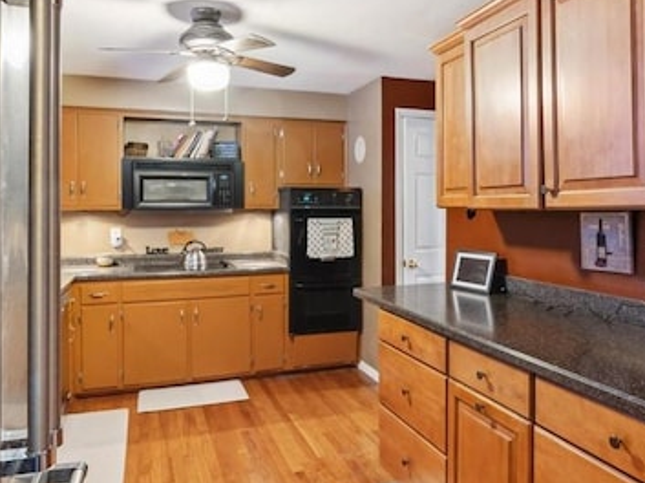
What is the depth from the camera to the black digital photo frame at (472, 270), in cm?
270.3
